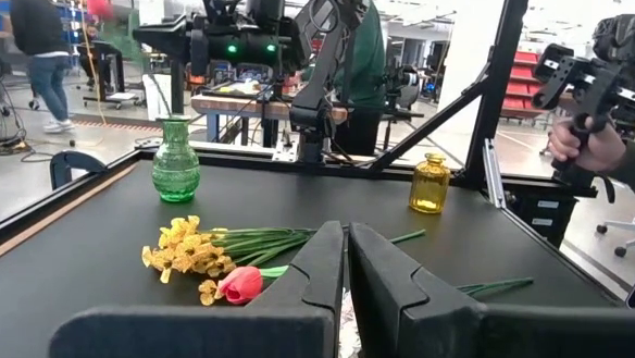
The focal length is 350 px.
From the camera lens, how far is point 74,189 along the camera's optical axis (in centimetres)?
56.1

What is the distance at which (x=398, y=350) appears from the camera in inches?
2.35

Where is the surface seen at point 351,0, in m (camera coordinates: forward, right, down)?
(0.651, 0.064, -0.331)

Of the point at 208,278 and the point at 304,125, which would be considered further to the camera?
the point at 304,125

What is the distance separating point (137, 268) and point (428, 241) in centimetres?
39.4

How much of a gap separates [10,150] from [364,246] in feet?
15.597

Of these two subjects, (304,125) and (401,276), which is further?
(304,125)

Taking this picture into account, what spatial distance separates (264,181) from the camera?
2.320ft

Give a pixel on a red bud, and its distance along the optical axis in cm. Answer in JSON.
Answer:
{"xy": [241, 284], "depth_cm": 34.6}

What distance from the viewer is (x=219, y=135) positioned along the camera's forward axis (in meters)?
1.961

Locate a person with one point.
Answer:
(618, 143)

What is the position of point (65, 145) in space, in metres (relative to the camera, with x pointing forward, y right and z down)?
(3.829, -2.772, -0.371)

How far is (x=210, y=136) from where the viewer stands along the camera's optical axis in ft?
6.382

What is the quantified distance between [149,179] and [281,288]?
681mm

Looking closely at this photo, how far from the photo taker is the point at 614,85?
1.299 ft

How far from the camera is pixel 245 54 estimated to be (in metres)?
0.510

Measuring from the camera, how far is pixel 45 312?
12.94 inches

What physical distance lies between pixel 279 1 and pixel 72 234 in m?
0.432

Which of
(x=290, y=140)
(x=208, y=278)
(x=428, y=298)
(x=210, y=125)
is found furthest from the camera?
(x=210, y=125)
